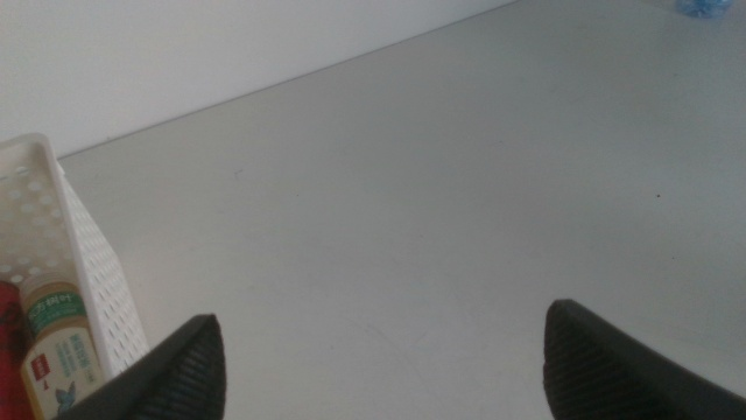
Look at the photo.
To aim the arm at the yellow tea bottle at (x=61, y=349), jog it 22.2 cm to the left and 15.2 cm down.
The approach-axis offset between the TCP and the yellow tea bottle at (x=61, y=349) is 21.3 cm.
